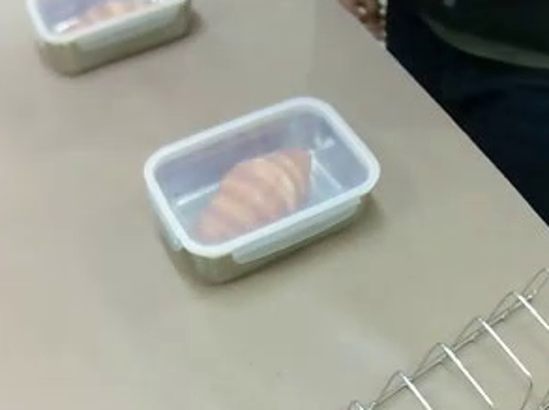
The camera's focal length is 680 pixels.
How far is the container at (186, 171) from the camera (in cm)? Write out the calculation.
True span ≈ 19.8 cm
Opposite edges: (162, 227), (364, 146)
Apparent span = √((364 − 162)² + (227 − 146)²) = 218 px
Depth = focal length × true span ÷ apparent span = 680 × 19.8 ÷ 218 = 61.8 cm
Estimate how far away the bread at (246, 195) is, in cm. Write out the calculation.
True span ≈ 10.9 cm
Opposite edges: (202, 212), (310, 173)
Apparent span = √((310 − 202)² + (212 − 173)²) = 115 px
Depth = focal length × true span ÷ apparent span = 680 × 10.9 ÷ 115 = 64.5 cm
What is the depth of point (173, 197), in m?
0.628
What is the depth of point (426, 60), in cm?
84.2
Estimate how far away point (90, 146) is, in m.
0.677
